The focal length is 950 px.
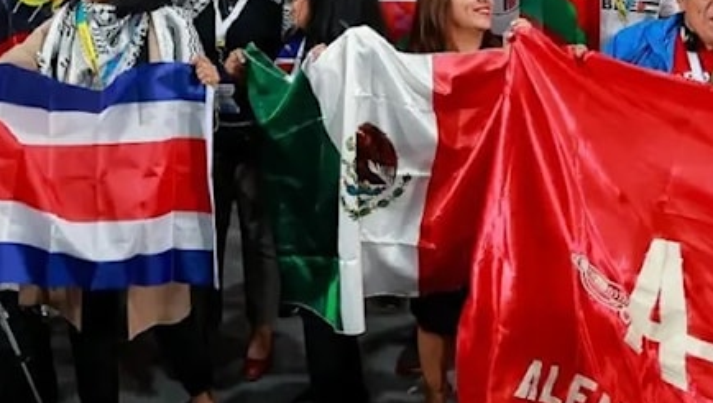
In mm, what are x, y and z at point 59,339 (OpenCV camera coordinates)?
(-1257, 588, 4200)

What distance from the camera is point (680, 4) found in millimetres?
2883

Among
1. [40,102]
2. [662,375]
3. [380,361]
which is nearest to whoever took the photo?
[662,375]

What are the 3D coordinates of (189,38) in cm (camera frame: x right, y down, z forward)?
(-52, -52, 308)

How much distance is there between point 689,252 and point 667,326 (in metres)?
0.18

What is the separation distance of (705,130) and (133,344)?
8.85 ft

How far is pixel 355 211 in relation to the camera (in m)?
2.89

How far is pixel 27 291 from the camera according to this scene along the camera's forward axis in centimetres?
315

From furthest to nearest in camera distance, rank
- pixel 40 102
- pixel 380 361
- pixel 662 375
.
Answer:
pixel 380 361
pixel 40 102
pixel 662 375

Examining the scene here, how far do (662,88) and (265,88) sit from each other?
49.0 inches

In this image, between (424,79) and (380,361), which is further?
(380,361)

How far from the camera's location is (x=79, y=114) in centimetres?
280

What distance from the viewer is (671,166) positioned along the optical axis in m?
2.27

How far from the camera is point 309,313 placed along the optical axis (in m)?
3.09

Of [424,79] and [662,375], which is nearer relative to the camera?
[662,375]

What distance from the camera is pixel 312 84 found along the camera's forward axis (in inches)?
115

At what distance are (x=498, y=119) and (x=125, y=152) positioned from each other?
1.09m

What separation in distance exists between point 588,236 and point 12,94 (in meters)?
1.64

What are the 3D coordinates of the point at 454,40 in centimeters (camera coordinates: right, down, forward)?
(33, -53, 312)

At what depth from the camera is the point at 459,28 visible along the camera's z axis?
122 inches

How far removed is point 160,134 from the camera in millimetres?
2835

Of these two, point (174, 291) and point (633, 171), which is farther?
point (174, 291)

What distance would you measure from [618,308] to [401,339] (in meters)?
1.93
